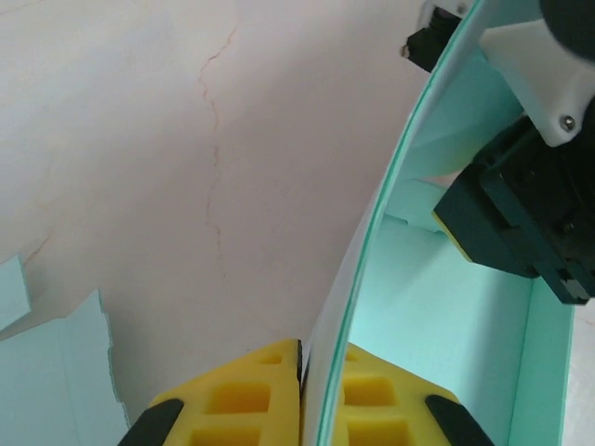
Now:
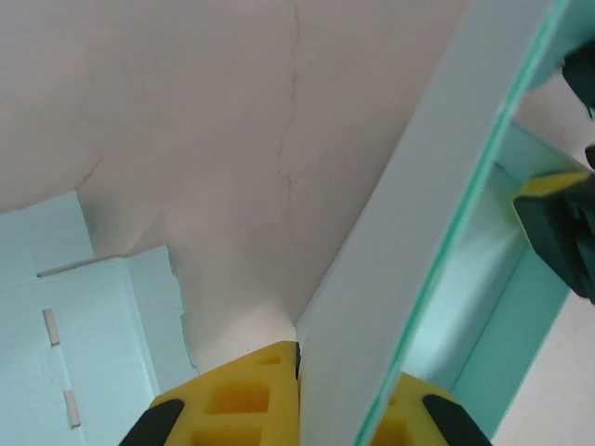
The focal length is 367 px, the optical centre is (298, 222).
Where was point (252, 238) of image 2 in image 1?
[187, 283]
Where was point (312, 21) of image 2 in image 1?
[227, 111]
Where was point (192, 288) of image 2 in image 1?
[130, 338]
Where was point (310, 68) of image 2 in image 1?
[229, 142]
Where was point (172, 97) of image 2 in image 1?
[114, 179]
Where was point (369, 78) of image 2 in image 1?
[279, 141]
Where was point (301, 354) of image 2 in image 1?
on the gripper
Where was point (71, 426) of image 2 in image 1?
out of view
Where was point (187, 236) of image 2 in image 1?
[125, 290]
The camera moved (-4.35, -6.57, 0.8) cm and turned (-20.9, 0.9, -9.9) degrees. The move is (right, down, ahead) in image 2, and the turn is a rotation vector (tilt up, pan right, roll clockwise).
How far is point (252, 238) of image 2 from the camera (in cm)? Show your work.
Same point in image 1: (187, 283)
Lens distortion: small
With the camera's turn undone = (187, 283) rotated by (20.9, -0.9, 9.9) degrees = (182, 127)
Shift in y = 127 − 238 = -111 px
Pixels from centre = 127 − 222 = -95 px
Depth = (focal length × move down − pixels from centre × move ahead) ÷ shift = (367 × (-6.57) − (-95) × 0.8) ÷ (-111) = (-2411.19 − (-76)) ÷ (-111) = -2335.19 ÷ (-111) = 21.0 cm
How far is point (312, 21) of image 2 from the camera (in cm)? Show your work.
Same point in image 1: (227, 111)
Lens distortion: small
With the camera's turn undone = (227, 111) rotated by (20.9, -0.9, 9.9) degrees = (243, -77)
Shift in y = -77 − 21 = -98 px
Pixels from centre = -77 − 222 = -299 px
Depth = (focal length × move down − pixels from centre × move ahead) ÷ shift = (367 × (-6.57) − (-299) × 0.8) ÷ (-98) = (-2411.19 − (-239.2)) ÷ (-98) = -2171.99 ÷ (-98) = 22.2 cm
